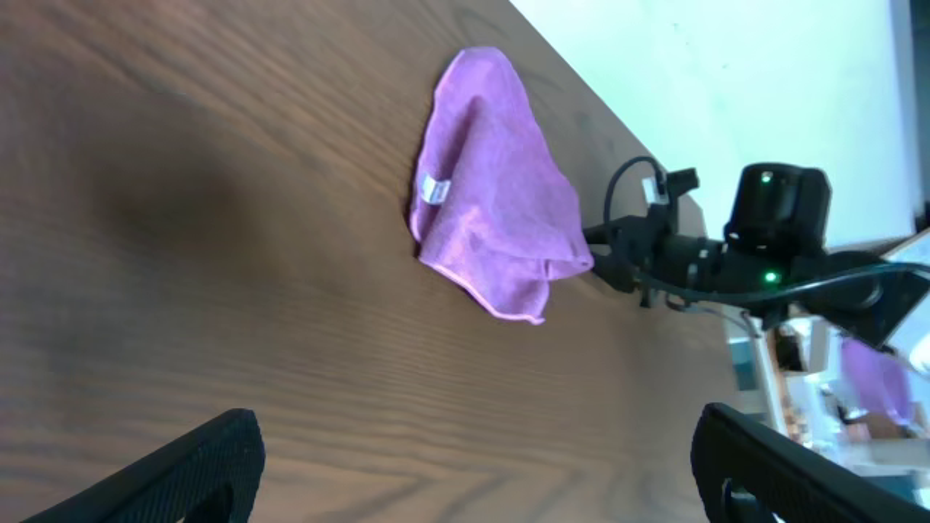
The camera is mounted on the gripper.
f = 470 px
Teleop check — nudging the hand 20 cm forward, would it still be short of the magenta-pink cloth at column 496, row 215? Answer yes or no.
Answer: yes
For alignment with the small white tag at column 433, row 189, would you move the gripper left or right?
Answer: left
50 cm forward along the gripper axis — would that still leave it short of the small white tag at column 433, row 189? Answer yes or no.
Answer: no
Side offset from my fingertips to the magenta-pink cloth at column 496, row 215 (cm)?
Answer: right 2.1 cm
